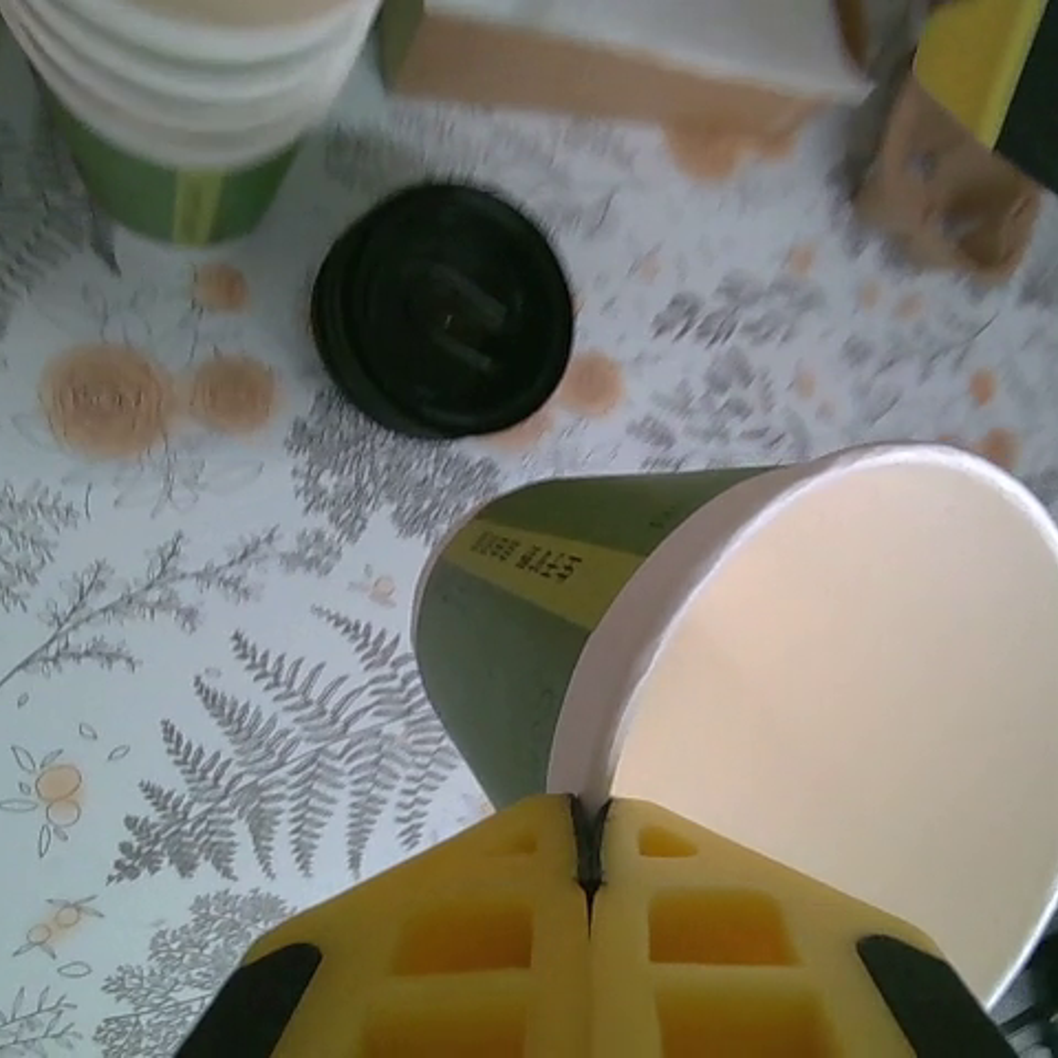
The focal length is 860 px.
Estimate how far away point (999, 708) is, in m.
0.14
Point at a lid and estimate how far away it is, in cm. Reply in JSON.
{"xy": [444, 309], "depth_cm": 32.2}
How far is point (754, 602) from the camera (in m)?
0.15
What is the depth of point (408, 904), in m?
0.07
